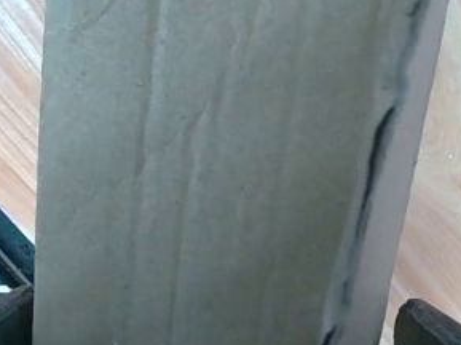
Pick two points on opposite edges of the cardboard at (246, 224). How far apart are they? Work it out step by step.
Actual size: about 6.0 cm
Opposite edges: (39, 216), (399, 230)
Size in pixels = sqrt((399 - 39)^2 + (230 - 216)^2) = 360 px
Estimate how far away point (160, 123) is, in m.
0.106
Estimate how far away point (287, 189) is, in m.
0.108
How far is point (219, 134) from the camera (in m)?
0.106
